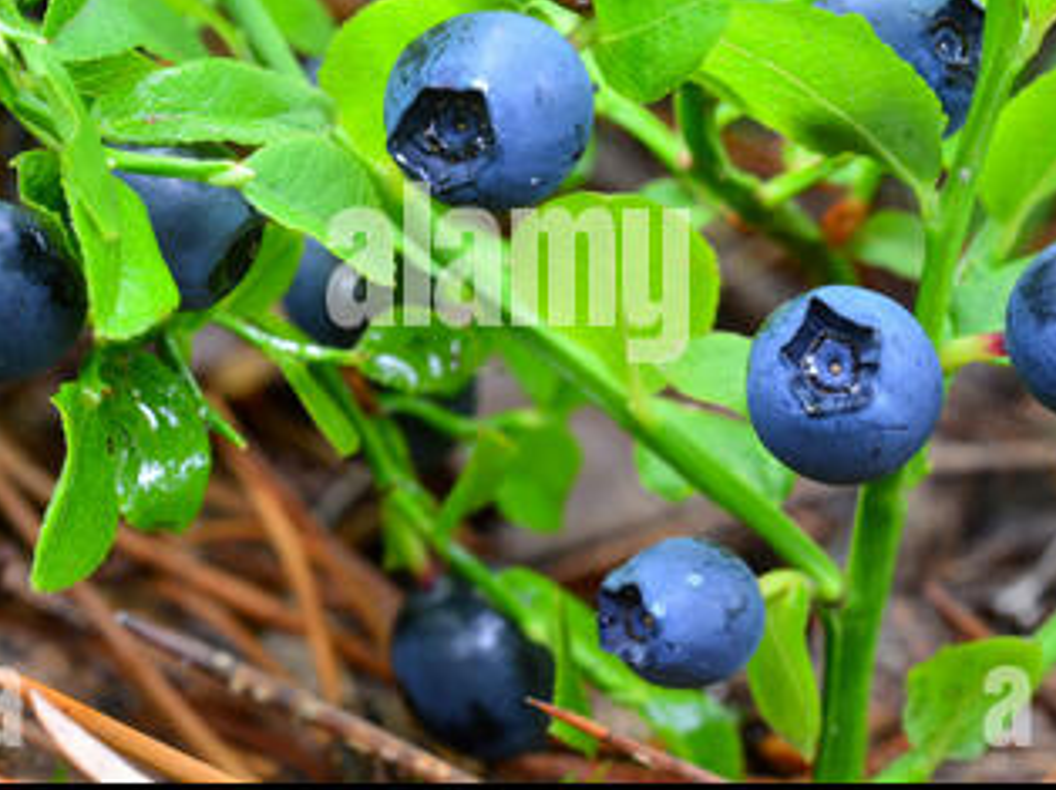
- Report the point-to-point distance between the plant stem @ (859, 630) and the twig @ (297, 704). (Unit: cm)
- I'd say 2.6 centimetres.
- Depth to the plant stem @ (859, 630), please. (Unit: cm)
- Roughly 9.7 centimetres.
- Please report the distance between the lens and the point at (475, 650). (Unit: cm)
- Roughly 10.7 centimetres.
- What depth does the camera see the twig @ (297, 704) at (cm)?
- The depth is 10.4 centimetres.
- How long would a straight line from the point at (475, 650) to the point at (529, 613) be (cm)?
- It comes to 0.3 centimetres.
- Depth of the point at (640, 579) from the viewer (cm)?
- Roughly 9.1 centimetres.
- Can you tell how far the point at (785, 586) is from the camera (cm)?
- Close to 9.5 centimetres.
